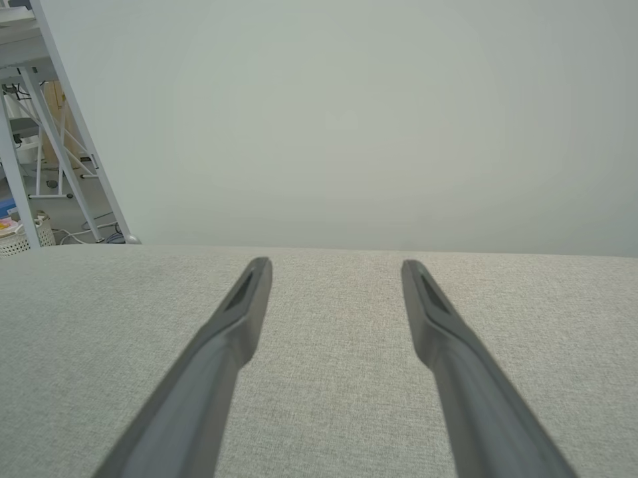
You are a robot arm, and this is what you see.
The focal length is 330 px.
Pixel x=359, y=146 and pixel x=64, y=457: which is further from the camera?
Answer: Pixel x=359, y=146 is farther.
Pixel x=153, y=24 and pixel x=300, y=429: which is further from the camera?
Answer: Pixel x=153, y=24 is farther.
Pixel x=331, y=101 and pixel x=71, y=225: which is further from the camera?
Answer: Pixel x=71, y=225 is farther.
